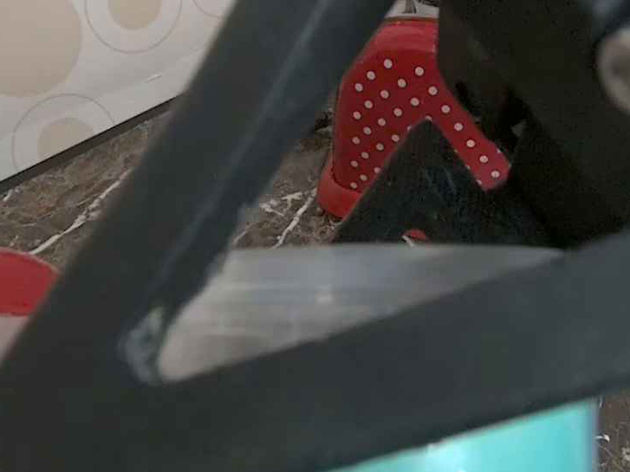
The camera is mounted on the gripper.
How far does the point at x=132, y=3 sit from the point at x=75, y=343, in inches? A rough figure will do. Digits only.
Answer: 25
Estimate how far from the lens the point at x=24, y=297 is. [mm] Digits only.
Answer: 233
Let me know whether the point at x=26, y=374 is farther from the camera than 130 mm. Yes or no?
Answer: No
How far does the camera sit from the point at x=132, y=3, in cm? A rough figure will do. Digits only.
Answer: 61
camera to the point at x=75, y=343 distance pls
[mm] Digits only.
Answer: 55
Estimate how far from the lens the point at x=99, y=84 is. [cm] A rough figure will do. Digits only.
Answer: 64
